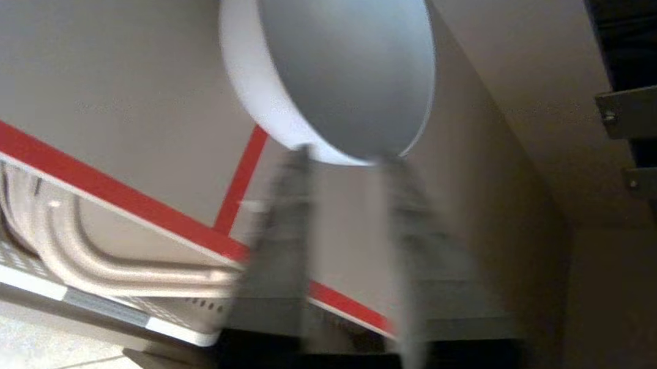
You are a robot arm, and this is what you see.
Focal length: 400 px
What's the spatial distance between the small white ceramic bowl at pixel (339,56) and the spot at (168,149) (m)? Return JSON. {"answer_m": 0.094}
What's the camera depth reading for the small white ceramic bowl at pixel (339,56) (m)? Return JSON. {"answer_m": 0.196}
Which lies at a shorter distance from the camera: the spot at (173,68) or the spot at (552,91)? Return JSON. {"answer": "spot at (173,68)"}
The spot at (480,201) or the spot at (140,233): which one is nearer the camera? Return JSON. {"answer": "spot at (140,233)"}
Where along the depth axis is the spot at (353,270), counting from the camera (m)? Return JSON. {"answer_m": 0.250}
